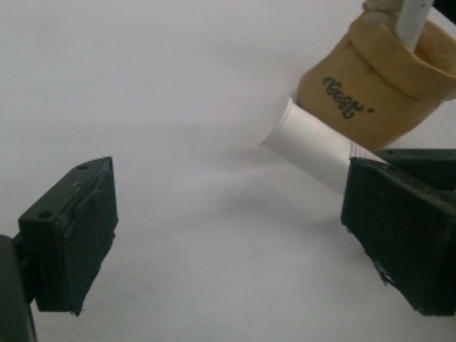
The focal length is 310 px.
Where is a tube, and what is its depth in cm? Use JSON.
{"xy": [309, 140], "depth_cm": 12.9}
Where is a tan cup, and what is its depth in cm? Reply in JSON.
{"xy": [379, 91], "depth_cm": 18.5}
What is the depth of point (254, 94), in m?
0.235
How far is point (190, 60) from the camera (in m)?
0.237
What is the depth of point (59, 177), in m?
0.151
